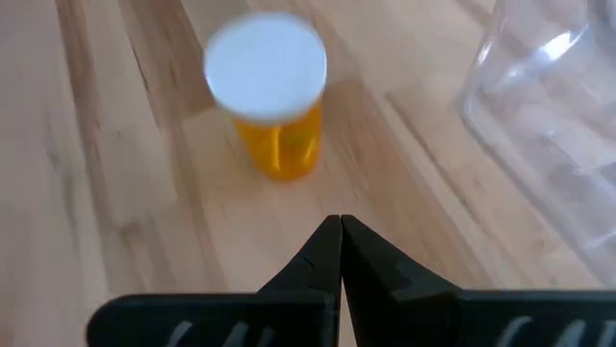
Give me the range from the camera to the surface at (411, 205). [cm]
Roughly 15.5cm from the viewpoint.

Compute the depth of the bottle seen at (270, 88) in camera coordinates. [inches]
About 4.1in from the camera.

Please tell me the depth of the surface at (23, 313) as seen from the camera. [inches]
It's 5.5in away.

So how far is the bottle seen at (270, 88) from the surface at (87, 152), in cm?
Just about 13.4cm.

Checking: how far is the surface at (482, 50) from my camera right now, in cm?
About 19.4cm.

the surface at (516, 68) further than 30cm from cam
no

